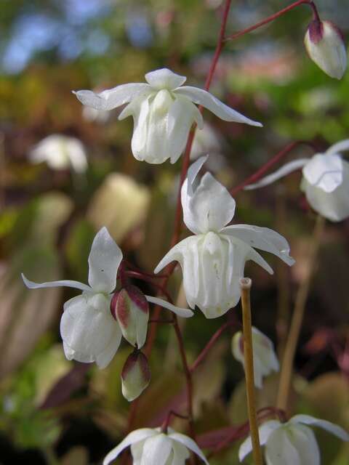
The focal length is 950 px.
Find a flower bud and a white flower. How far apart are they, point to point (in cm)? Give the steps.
Flower bud: pixel (131, 314), depth ≈ 9.8 cm
White flower: pixel (160, 112), depth ≈ 10.7 cm
Offset across the image ≈ 2.2 cm
Depth offset = 10.7 - 9.8 = 0.9 cm
Total distance = sqrt(offset across the image^2 + depth offset^2) = sqrt(2.2^2 + 0.9^2) = 2.4 cm
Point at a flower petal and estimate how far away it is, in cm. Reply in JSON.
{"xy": [214, 105], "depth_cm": 10.5}
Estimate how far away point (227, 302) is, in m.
0.100
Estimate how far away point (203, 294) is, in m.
0.100
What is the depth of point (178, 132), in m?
0.107
